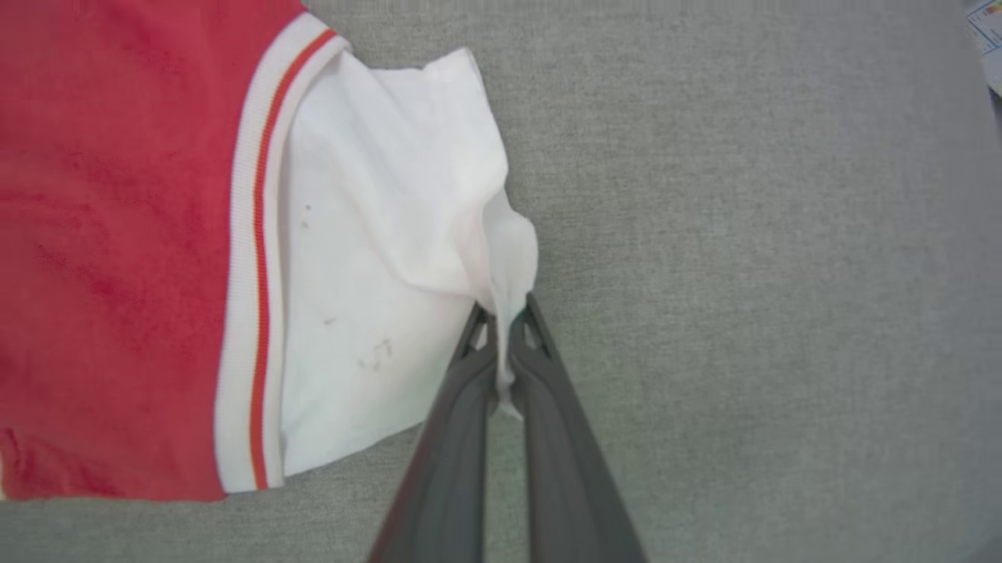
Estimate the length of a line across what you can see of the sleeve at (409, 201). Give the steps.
True size ≈ 12.4 cm
Edges: (409, 427), (410, 68)
Apparent size = √((410 - 409)² + (427 - 68)²) = 359 px
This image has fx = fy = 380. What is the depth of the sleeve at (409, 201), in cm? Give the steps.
Depth = focal length × true size / apparent size = 380 × 12.4 / 359 = 13.1 cm
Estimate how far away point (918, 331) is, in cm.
15.0
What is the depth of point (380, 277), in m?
0.125
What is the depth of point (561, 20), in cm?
14.0
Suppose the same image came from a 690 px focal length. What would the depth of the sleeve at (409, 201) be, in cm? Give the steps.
Depth = focal length × true size / apparent size = 690 × 12.4 / 359 = 23.8 cm
